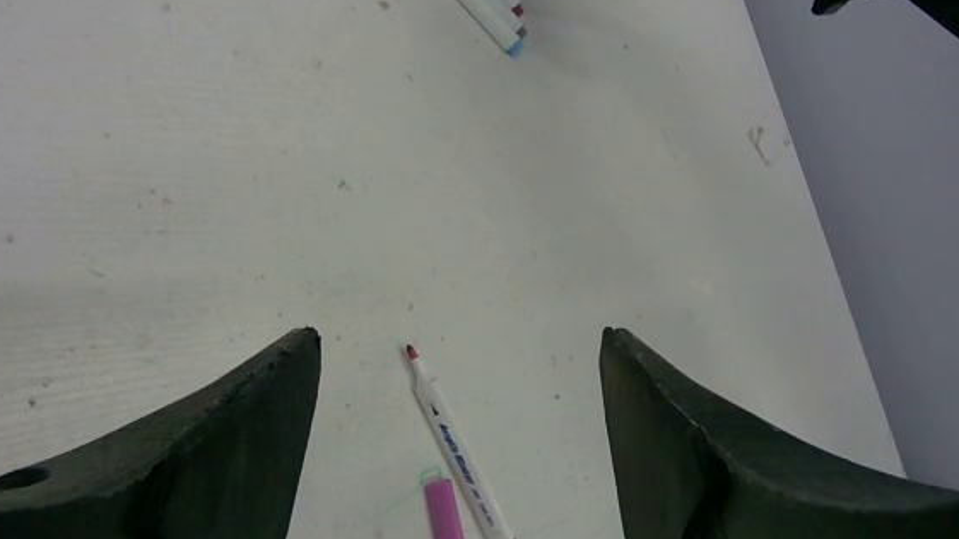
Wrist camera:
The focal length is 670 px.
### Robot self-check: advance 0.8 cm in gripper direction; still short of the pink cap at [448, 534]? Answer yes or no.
Yes

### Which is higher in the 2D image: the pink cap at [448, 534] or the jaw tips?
The jaw tips

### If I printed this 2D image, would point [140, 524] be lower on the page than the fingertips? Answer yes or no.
Yes

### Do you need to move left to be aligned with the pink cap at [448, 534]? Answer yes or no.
Yes

